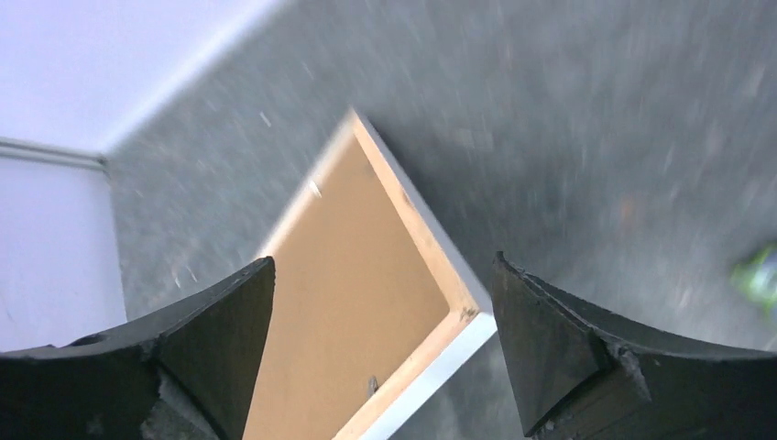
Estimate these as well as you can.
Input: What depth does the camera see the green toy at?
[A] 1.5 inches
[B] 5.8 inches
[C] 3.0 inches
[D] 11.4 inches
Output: D
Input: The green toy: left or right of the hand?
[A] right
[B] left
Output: A
